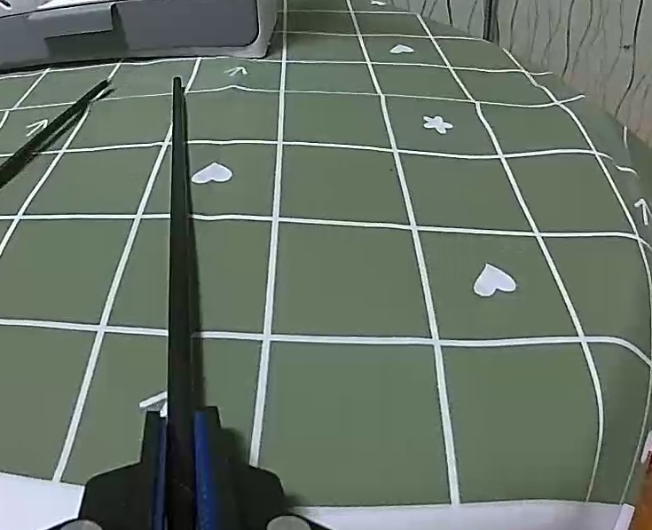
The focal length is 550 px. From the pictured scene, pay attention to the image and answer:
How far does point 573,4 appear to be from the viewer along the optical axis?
1.716 ft

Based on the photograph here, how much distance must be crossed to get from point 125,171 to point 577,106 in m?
0.225

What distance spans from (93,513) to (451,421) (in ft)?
0.296

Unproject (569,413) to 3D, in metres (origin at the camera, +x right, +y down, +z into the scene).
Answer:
(0.070, 0.038, 0.137)

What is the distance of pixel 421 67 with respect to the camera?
298 millimetres

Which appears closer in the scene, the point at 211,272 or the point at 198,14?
the point at 211,272

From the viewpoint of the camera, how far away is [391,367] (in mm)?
146

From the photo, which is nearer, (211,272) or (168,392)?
(168,392)

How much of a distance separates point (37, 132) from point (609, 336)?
0.836 feet

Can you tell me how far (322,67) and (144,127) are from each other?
0.108 metres

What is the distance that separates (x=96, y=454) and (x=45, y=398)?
0.024 meters

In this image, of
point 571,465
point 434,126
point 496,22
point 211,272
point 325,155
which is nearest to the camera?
point 571,465

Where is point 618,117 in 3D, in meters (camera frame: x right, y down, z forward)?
(0.377, -0.181, 0.594)

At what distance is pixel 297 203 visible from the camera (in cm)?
19.5

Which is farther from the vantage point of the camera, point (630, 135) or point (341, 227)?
point (630, 135)

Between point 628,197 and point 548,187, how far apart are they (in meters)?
0.041

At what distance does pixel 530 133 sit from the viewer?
9.52 inches

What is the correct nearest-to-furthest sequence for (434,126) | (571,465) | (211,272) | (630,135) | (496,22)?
(571,465) → (211,272) → (434,126) → (630,135) → (496,22)

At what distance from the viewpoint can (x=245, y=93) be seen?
0.258 meters

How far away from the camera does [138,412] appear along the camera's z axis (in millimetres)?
131

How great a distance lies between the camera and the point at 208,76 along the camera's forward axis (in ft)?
0.895

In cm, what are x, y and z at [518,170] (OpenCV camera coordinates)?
(8.4, -4.0, 22.1)

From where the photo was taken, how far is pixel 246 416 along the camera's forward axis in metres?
0.132
